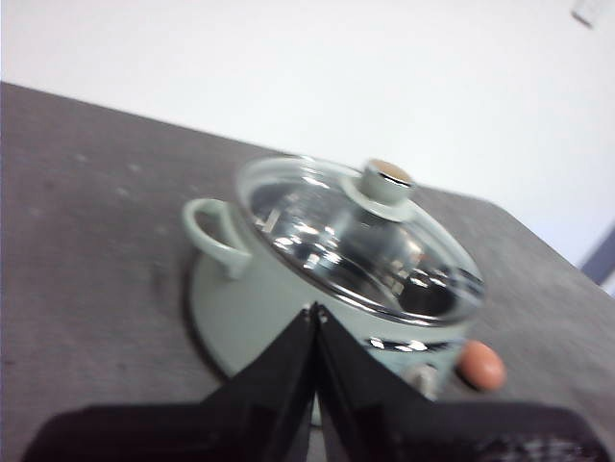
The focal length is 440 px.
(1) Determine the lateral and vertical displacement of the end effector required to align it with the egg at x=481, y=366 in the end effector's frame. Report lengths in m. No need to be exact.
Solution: It's 0.18 m right and 0.24 m down in the gripper's frame.
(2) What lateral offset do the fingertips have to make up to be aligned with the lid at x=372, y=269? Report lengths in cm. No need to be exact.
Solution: Something like 6 cm right.
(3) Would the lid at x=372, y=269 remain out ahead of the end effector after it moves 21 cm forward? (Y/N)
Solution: Y
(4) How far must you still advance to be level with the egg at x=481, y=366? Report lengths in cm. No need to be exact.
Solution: Still 29 cm.
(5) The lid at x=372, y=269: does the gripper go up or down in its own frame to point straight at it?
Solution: Move down.
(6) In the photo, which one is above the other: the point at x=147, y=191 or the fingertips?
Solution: In the photo, the point at x=147, y=191 is above the fingertips.
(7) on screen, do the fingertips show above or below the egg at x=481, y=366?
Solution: In the photo, the fingertips are above the egg at x=481, y=366.
